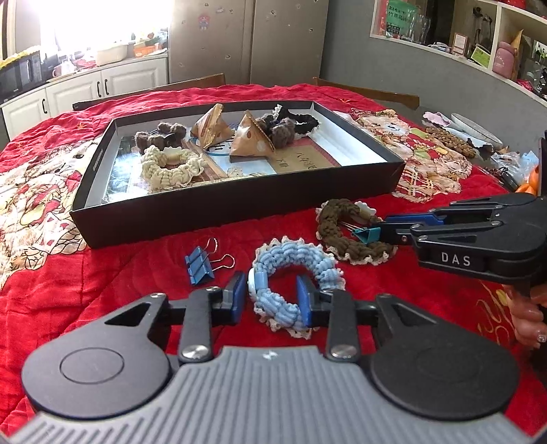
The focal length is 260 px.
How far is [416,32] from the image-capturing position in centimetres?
84.7

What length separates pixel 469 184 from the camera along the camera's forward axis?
31.6cm

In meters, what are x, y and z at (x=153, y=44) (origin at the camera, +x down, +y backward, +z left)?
(-1.186, -1.314, 0.808)

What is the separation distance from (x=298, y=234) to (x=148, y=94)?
1.655ft

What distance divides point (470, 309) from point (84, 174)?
0.354 meters

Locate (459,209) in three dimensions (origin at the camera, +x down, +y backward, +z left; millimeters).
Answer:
(-7, -173, -160)

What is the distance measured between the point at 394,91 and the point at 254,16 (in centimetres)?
83.6

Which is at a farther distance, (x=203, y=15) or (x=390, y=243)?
(x=203, y=15)

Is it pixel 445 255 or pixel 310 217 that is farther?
pixel 310 217

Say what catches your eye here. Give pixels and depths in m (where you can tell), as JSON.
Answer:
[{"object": "shallow black box", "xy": [239, 205], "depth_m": 0.200}, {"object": "blue binder clip", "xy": [198, 266], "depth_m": 0.170}, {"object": "dish", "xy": [472, 130], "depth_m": 0.559}, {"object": "light-blue crocheted scrunchie", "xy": [294, 270]}]

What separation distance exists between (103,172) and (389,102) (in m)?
0.825

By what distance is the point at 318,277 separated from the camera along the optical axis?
6.22 inches

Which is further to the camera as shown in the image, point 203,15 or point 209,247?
point 203,15

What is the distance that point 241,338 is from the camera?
13.7 cm

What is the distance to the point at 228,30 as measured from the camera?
3.513ft

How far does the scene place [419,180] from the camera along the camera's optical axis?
0.295m

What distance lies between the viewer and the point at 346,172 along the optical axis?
21.9 cm

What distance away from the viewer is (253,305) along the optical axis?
15.1 centimetres
